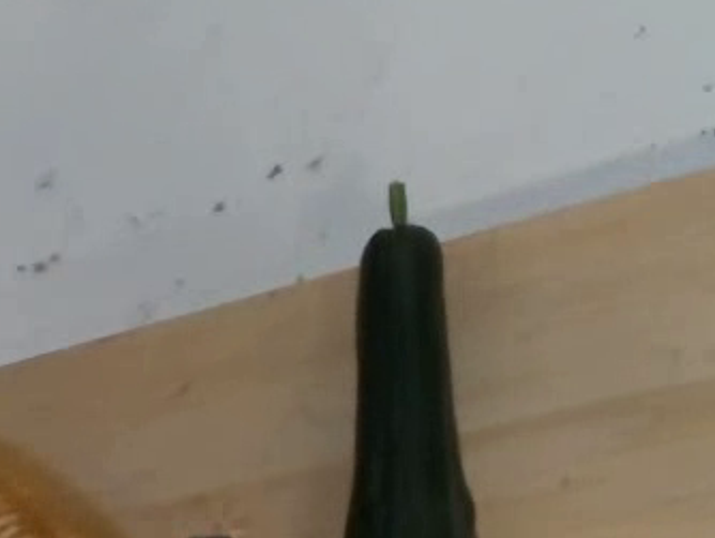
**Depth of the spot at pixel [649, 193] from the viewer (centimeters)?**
30.0 cm

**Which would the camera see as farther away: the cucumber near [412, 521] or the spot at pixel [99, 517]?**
The spot at pixel [99, 517]

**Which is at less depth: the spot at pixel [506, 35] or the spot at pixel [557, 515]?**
The spot at pixel [557, 515]

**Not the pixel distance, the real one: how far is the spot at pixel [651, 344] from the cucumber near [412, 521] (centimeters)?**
6.8 cm

